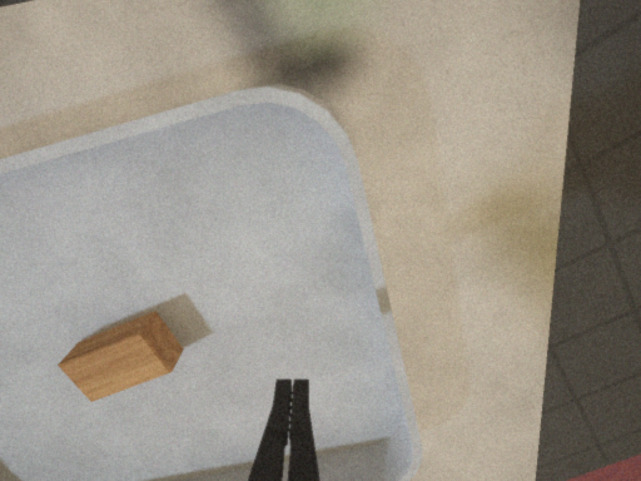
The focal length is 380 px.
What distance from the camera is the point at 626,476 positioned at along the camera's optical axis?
140.4cm

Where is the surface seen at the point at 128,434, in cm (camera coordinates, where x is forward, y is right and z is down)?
(24.0, -12.0, 12.1)

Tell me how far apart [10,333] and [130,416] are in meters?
0.081

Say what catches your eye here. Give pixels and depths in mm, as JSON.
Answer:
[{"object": "tray", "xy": [220, 281], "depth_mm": 195}, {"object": "block", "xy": [123, 357], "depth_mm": 191}]

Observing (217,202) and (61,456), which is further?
(61,456)

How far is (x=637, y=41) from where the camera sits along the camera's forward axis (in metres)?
0.154

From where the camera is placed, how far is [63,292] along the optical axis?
0.199 metres

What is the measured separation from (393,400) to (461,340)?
54mm

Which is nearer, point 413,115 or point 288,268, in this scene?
point 413,115

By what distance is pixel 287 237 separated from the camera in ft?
0.608

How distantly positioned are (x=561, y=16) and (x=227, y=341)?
0.212 meters

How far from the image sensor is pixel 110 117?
0.167 m

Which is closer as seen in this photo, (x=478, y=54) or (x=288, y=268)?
(x=478, y=54)

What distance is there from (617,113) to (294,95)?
0.140m

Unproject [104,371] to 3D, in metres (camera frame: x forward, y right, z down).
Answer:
(0.195, -0.109, 0.066)

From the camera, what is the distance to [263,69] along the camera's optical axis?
0.520ft

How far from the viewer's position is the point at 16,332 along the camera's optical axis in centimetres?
20.9

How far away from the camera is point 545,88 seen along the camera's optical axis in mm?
160
